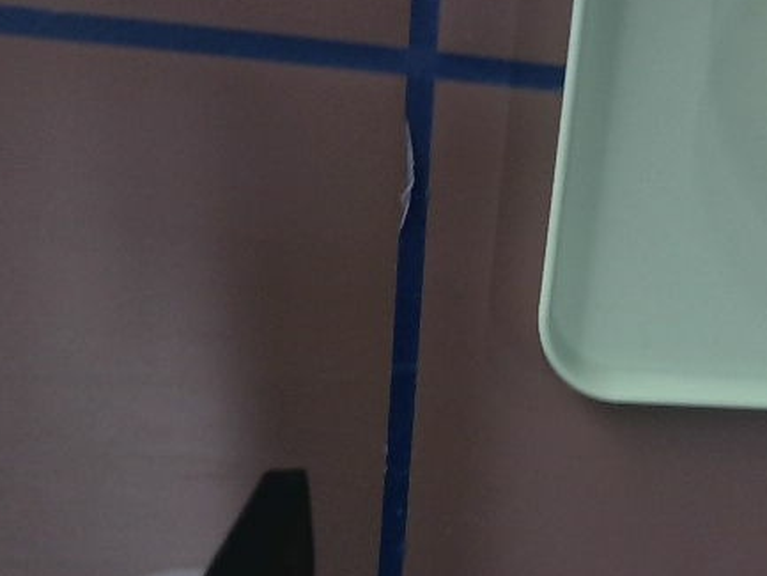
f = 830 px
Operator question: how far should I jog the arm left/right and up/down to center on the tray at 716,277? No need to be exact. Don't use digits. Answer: Three inches to the right, zero inches up
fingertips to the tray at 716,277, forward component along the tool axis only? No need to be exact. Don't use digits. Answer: Seven inches
